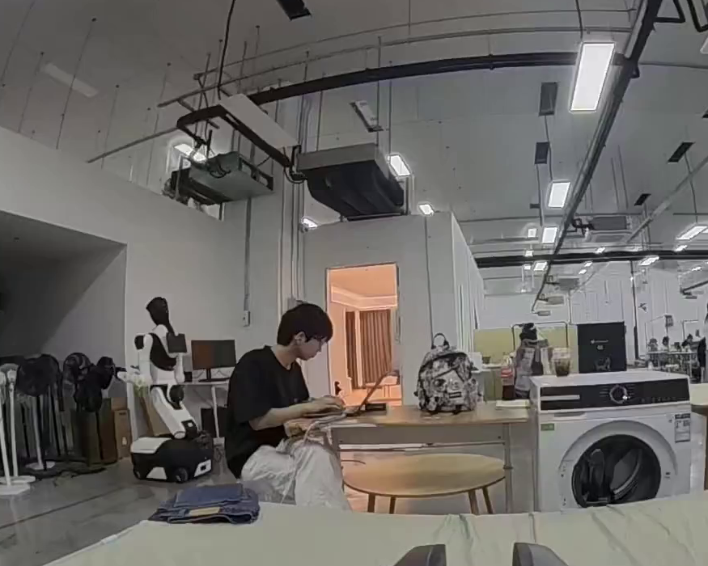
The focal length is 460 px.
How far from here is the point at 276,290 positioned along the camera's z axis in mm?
6783

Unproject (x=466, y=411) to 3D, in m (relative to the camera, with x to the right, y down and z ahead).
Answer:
(0.453, 0.527, 1.798)

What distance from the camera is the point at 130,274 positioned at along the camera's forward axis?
201.41 inches

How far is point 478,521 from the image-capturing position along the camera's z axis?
3.182 ft

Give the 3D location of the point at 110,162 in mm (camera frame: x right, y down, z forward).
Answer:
(-4202, -2102, 7202)

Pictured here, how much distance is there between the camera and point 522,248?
836.5cm

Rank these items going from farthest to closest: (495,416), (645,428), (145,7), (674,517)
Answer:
(145,7) > (495,416) > (645,428) > (674,517)

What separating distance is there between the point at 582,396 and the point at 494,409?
41.6 centimetres

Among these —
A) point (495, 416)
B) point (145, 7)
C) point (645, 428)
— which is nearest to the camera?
point (645, 428)

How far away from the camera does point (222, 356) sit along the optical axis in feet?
19.849

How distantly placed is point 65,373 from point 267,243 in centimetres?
344.4

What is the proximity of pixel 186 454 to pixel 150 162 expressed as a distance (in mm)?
4936

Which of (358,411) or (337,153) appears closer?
(358,411)

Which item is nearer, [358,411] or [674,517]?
[674,517]

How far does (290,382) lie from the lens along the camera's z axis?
1.991 m

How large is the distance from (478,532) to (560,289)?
780.3 cm

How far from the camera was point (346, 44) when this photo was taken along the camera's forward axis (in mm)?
5997

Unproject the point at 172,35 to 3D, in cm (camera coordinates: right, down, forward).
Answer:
(-268.0, -344.7, 572.5)

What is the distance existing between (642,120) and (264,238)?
6.995 metres

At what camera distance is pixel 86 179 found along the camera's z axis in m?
4.597

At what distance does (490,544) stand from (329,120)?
778.6 centimetres

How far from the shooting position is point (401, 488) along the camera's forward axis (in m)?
1.763

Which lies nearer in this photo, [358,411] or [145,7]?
[358,411]
